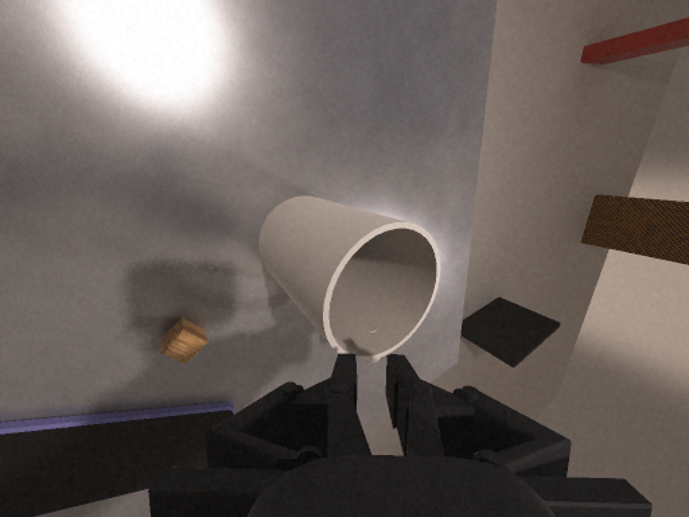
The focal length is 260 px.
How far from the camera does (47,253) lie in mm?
136

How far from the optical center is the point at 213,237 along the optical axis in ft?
0.580

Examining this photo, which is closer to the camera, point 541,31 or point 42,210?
point 42,210

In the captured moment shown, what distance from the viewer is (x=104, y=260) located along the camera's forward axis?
0.491ft

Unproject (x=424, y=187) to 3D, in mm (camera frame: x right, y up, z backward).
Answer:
(84, 74, -269)

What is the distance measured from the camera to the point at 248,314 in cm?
20.8

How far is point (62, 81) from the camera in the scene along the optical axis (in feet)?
0.398

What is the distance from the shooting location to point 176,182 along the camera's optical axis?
15.6 cm

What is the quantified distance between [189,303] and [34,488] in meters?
0.140

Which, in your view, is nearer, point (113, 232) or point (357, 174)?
point (113, 232)

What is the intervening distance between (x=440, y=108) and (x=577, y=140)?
2544 millimetres

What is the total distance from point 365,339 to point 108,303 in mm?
159

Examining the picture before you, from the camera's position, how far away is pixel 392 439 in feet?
6.160

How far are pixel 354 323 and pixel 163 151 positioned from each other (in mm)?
154

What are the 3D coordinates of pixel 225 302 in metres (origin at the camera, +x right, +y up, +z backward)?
(-0.091, -0.033, -0.195)

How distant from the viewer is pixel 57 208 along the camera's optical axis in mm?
133

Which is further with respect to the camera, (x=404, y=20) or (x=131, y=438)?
(x=404, y=20)
